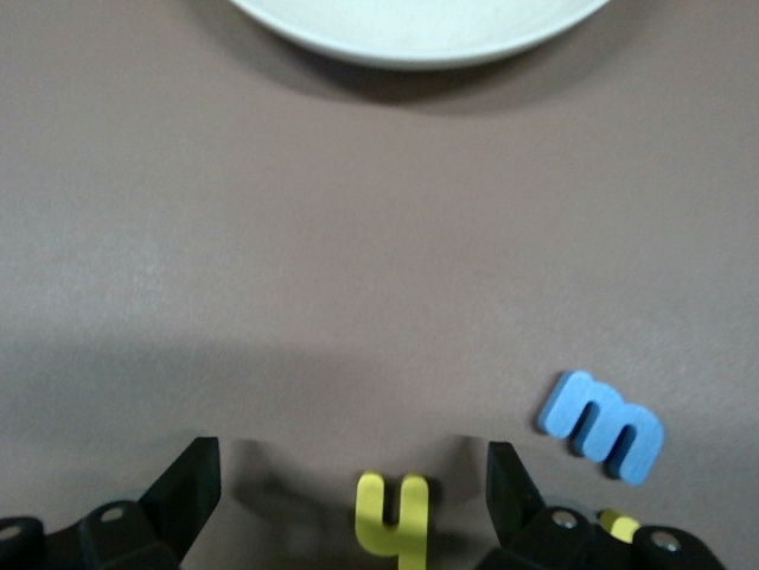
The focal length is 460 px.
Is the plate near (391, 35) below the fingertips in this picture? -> no
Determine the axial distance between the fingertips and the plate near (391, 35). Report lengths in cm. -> 2.8 cm
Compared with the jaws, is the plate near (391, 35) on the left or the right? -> right
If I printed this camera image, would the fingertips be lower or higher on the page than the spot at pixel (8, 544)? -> higher
